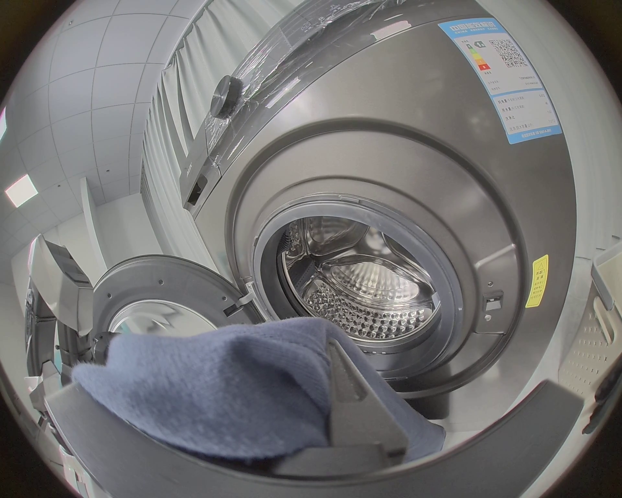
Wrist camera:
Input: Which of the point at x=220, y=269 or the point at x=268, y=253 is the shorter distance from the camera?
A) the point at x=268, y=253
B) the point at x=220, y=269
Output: A
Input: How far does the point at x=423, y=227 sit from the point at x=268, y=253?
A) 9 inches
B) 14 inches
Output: A
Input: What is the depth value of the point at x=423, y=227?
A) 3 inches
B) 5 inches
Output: B
